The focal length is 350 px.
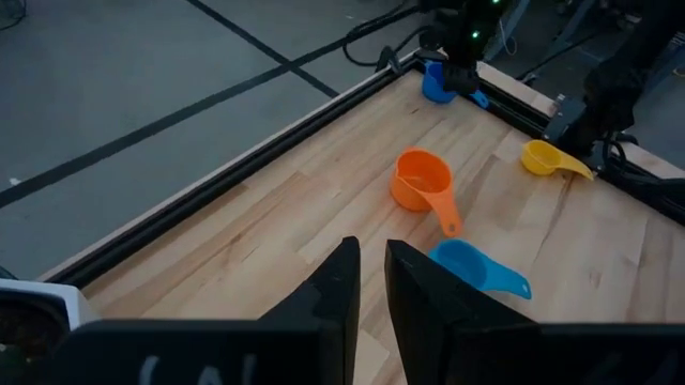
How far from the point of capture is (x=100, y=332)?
35 millimetres

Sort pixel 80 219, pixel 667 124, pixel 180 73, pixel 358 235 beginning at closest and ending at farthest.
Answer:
1. pixel 358 235
2. pixel 80 219
3. pixel 180 73
4. pixel 667 124

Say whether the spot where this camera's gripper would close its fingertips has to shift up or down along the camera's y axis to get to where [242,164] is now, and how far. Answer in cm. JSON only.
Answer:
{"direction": "up", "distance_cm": 6.4}

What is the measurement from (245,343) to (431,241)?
47.8 cm

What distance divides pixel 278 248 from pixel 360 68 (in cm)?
206.5

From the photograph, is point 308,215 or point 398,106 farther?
point 398,106

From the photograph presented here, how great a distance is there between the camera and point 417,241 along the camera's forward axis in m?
0.485

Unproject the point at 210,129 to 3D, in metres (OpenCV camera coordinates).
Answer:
(-0.654, -0.321, 1.682)

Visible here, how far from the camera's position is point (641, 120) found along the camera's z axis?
2590 mm

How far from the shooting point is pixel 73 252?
1187 mm

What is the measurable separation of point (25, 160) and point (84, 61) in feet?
2.373

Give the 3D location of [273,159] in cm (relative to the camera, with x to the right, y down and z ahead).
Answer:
(-10.8, -5.4, 52.5)

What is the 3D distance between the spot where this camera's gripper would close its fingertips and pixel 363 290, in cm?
32.8

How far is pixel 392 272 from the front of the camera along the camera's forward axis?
0.307ft

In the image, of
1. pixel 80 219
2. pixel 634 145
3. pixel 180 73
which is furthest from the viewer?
pixel 180 73

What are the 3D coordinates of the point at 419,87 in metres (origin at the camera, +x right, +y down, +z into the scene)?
(0.157, -0.230, 0.732)

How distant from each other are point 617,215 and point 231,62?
203.9 centimetres

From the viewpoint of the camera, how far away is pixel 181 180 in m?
1.464

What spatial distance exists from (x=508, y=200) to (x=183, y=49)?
2.120 metres

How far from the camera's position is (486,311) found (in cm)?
6.2

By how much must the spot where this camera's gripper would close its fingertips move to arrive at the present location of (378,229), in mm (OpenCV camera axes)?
(37, 28, 374)

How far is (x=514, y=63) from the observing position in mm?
2807

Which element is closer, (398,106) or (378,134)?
(378,134)

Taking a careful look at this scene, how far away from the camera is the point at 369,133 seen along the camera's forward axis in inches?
24.00

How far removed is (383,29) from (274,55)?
1047mm

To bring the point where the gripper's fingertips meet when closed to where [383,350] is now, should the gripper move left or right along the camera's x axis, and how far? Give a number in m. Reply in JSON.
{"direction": "right", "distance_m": 0.033}

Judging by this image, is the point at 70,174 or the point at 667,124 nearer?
the point at 70,174
